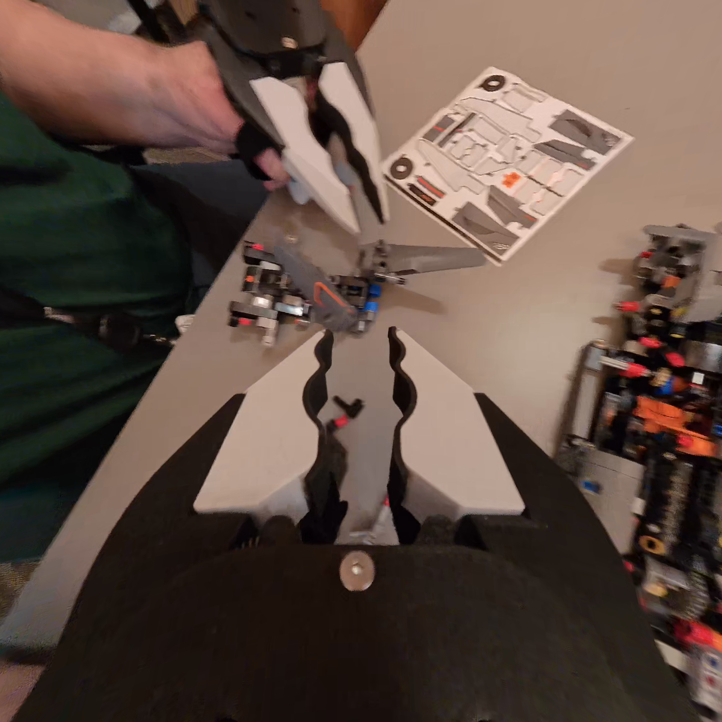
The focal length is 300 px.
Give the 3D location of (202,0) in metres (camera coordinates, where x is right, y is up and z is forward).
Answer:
(-0.089, 0.204, 0.171)

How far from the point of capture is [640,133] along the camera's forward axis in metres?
0.25

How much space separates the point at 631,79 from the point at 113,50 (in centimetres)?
42.5

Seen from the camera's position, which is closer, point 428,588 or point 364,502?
point 428,588

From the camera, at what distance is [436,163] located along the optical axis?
0.28 metres

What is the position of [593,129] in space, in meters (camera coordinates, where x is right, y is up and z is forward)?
(0.201, 0.200, 0.262)

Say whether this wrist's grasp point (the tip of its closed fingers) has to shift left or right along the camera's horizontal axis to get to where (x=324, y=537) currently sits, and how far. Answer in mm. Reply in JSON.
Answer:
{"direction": "left", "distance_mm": 27}

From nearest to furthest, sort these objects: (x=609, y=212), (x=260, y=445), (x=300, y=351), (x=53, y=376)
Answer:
(x=260, y=445) → (x=300, y=351) → (x=53, y=376) → (x=609, y=212)

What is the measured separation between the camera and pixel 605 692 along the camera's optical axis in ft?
0.12

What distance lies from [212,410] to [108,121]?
0.862 feet

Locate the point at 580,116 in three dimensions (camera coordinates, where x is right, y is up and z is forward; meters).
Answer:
(0.193, 0.215, 0.267)

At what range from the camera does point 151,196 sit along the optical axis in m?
0.33

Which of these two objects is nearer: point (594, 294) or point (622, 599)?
point (622, 599)

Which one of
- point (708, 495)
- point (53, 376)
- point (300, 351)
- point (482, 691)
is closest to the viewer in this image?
point (482, 691)

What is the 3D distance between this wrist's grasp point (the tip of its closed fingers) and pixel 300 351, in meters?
0.05

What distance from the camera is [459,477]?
69mm

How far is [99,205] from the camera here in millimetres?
236

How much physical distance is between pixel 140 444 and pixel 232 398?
235mm

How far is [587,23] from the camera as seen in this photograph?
0.29 meters

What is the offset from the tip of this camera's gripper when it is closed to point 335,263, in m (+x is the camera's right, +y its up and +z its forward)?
(-0.024, 0.073, 0.120)

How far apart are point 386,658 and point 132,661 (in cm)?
3.4

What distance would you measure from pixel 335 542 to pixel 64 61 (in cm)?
41.6

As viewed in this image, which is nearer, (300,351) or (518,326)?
(300,351)

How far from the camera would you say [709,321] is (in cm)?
17.7

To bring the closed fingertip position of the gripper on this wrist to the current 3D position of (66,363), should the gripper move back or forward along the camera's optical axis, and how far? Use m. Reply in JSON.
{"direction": "forward", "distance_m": 0.073}

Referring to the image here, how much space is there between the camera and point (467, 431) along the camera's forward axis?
0.264 feet

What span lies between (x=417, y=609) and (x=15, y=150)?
331 millimetres
